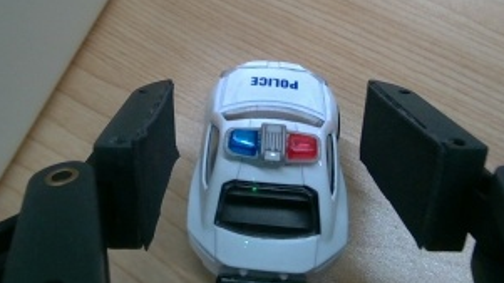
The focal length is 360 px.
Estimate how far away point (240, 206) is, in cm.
7.7
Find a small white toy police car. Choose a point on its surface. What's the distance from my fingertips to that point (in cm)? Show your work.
Where the fingertips would meet: pixel (265, 114), depth: about 11.2 cm
Small white toy police car: pixel (268, 206), depth: about 7.7 cm
Forward = object depth - fingertip depth = 7.7 - 11.2 = -3.5 cm
Right of the fingertips: about -0.2 cm
Down from the fingertips: about 1.7 cm
Straight-line distance = sqrt(forward^2 + right^2 + down^2) = sqrt((-3.5)^2 + (-0.2)^2 + 1.7^2) = 3.9 cm
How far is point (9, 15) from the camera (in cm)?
10.1
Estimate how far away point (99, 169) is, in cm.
6.8
